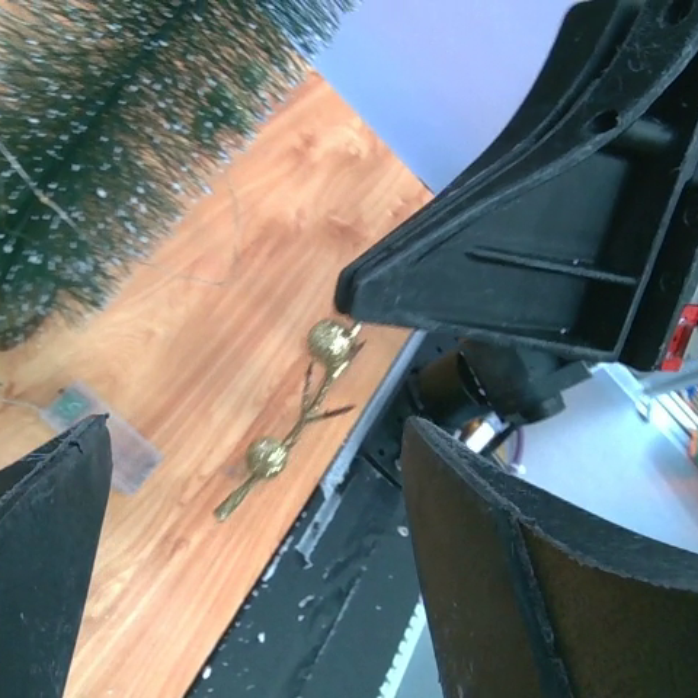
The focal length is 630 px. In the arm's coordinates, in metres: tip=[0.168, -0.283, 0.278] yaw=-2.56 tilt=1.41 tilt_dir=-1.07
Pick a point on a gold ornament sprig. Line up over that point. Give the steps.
Gold ornament sprig: at (332, 338)
Spot straight below the gripper: (34, 581)
Error right in the picture ≈ 0.023 m
Error up in the picture ≈ 0.031 m
Picture right, in the arm's axes = (cos(yaw), sin(yaw)) = (cos(-2.56), sin(-2.56)) = (-0.836, -0.549)
Picture up, in the arm's axes = (-sin(yaw), cos(yaw)) = (0.549, -0.836)
Move = error right · picture right + error up · picture up = 0.023 · (-0.836, -0.549) + 0.031 · (0.549, -0.836) = (-0.002, -0.039) m
Target = tip + move = (0.168, -0.283) + (-0.002, -0.039) = (0.166, -0.322) m
Distance to move = √((-0.002)² + (-0.039)²) = 0.039 m
Lined up to begin with (within 0.02 m)? 0.039 ≥ 0.02, so no
